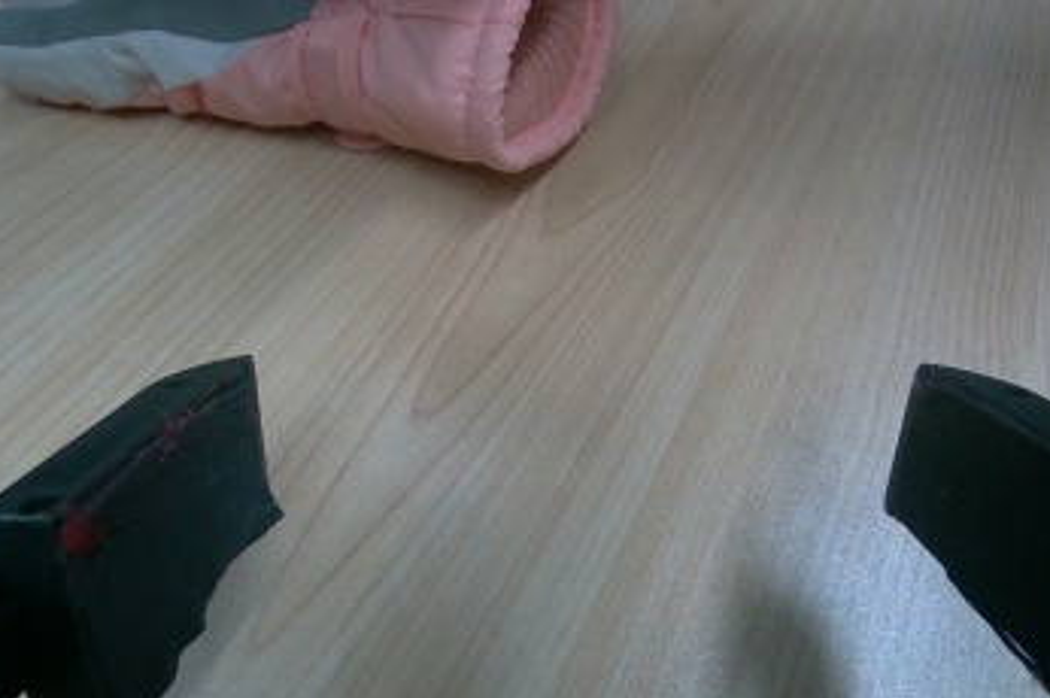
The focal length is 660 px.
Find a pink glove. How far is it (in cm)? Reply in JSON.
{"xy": [459, 80], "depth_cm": 14.7}
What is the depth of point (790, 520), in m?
0.117
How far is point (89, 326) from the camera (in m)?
0.152
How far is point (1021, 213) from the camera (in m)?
0.160
